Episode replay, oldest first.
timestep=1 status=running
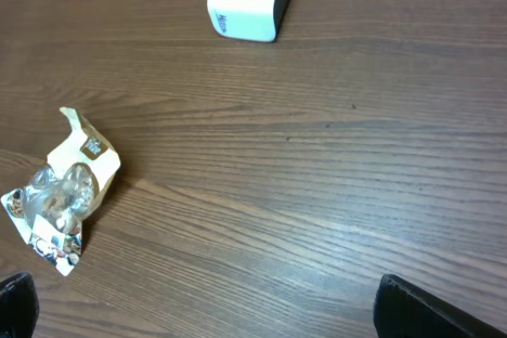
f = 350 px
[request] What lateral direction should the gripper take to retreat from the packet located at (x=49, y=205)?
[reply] right
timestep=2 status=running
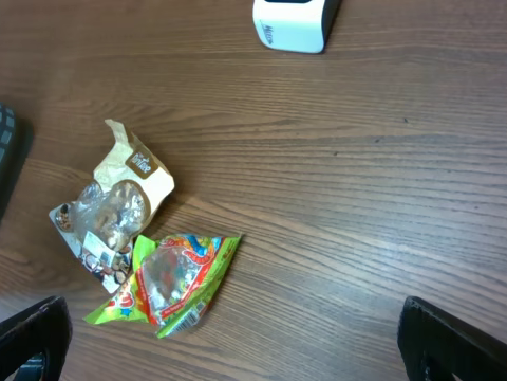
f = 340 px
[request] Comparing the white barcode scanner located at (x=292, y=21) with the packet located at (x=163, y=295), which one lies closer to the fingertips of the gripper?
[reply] packet
